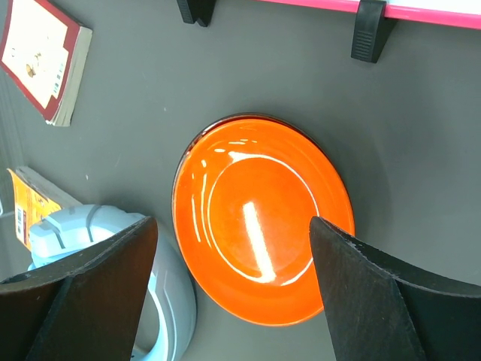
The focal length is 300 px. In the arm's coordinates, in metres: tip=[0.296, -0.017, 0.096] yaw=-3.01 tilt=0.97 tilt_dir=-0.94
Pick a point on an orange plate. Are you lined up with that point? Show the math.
Orange plate: pixel (262, 218)
Going straight down, the gripper lands at: (292, 206)
Error right in the image ≈ -0.025 m
Error up in the image ≈ -0.012 m
Image right, in the arm's axes = (cos(yaw), sin(yaw)) = (cos(-3.01), sin(-3.01)) = (-0.991, -0.131)
Image up, in the arm's axes = (-sin(yaw), cos(yaw)) = (0.131, -0.991)
Move = error right × image right + error up × image up = -0.025 × (-0.991, -0.131) + (-0.012) × (0.131, -0.991) = (0.023, 0.015) m
New position = tip + move = (0.296, -0.017) + (0.023, 0.015) = (0.319, -0.002) m
Distance to move = √(0.023² + 0.015²) = 0.027 m
Lined up (within 0.02 m)? 0.027 ≥ 0.02, so no
